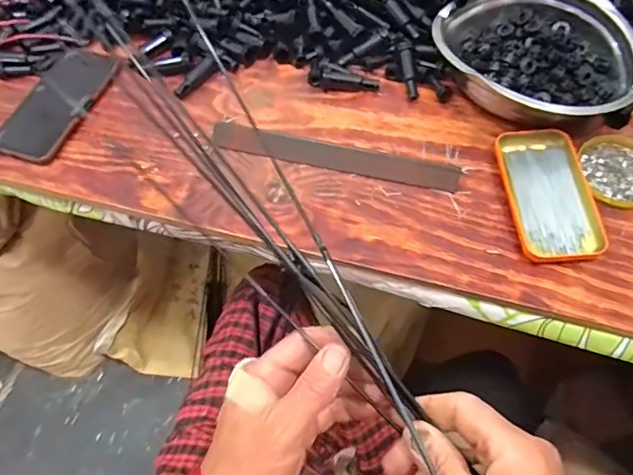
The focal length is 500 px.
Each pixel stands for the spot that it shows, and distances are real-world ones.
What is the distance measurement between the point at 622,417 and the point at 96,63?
1183mm

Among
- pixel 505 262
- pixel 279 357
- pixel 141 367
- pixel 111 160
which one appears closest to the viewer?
pixel 279 357

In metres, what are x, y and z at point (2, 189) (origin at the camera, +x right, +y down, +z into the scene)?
(-0.366, -0.056, 0.584)

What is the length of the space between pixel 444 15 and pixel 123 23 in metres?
0.402

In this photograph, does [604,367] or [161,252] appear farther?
[161,252]

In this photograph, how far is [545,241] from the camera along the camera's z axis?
476 millimetres

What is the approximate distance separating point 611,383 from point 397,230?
86.1 centimetres

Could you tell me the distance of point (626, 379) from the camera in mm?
1056

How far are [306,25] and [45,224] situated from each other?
63.4 centimetres

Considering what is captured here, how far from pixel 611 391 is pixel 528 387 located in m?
0.171

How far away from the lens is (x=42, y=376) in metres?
1.229

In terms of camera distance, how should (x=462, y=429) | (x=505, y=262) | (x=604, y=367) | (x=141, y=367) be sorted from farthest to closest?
1. (x=141, y=367)
2. (x=604, y=367)
3. (x=505, y=262)
4. (x=462, y=429)

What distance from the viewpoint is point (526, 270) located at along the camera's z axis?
0.464 m

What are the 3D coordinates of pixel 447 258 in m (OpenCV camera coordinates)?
(0.124, 0.020, 0.470)

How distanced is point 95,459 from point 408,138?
3.512 ft

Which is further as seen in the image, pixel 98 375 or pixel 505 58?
pixel 98 375

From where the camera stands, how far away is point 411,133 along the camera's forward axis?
54.7 centimetres

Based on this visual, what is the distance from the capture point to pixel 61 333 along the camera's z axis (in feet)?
3.700

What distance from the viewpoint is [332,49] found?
605 millimetres

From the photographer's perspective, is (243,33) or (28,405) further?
(28,405)

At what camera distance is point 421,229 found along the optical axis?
487mm

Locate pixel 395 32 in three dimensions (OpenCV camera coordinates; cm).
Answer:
(9.8, -25.4, 61.0)

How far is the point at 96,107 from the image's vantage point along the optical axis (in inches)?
23.31
